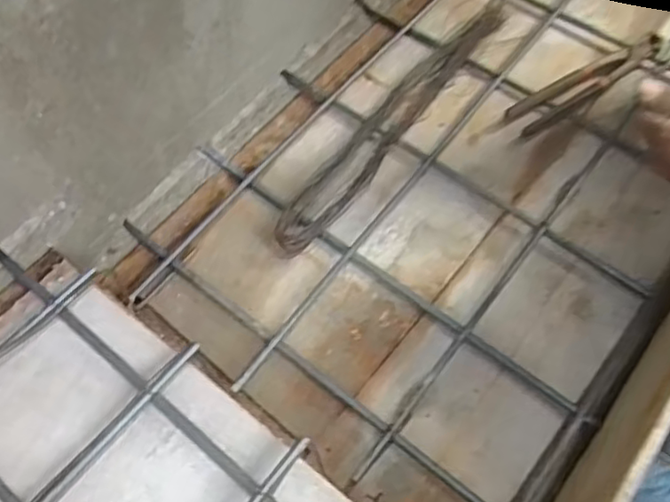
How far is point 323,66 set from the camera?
84.3 centimetres

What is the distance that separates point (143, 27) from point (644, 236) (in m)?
0.55

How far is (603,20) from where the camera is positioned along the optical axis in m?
0.87

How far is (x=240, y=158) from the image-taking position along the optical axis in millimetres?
778

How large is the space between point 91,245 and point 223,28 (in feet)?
0.83

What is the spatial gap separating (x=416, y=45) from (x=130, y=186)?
1.355 ft

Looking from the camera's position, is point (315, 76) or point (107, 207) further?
point (315, 76)

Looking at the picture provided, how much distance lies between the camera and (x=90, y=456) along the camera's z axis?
49.6 centimetres

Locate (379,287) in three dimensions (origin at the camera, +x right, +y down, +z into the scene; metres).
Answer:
(0.047, 0.039, 0.687)

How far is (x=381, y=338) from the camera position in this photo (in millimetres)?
665

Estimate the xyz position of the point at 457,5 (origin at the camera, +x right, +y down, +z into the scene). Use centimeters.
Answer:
(15.9, -32.0, 85.9)

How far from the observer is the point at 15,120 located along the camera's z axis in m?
0.50

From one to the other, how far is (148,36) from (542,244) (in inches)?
17.39

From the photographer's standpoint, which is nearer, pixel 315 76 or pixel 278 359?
pixel 278 359

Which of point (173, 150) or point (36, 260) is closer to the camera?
point (36, 260)

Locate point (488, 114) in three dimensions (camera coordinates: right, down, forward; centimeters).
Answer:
(18.6, -16.5, 79.8)

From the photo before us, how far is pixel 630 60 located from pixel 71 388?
0.73 meters

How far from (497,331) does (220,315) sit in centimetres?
28.2

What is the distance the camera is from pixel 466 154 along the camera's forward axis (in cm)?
77.2

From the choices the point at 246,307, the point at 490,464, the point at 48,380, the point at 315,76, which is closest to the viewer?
the point at 48,380

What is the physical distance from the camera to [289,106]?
2.661 ft

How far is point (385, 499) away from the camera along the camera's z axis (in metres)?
0.59

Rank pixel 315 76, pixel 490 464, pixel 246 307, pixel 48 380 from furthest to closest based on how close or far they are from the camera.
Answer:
pixel 315 76, pixel 246 307, pixel 490 464, pixel 48 380
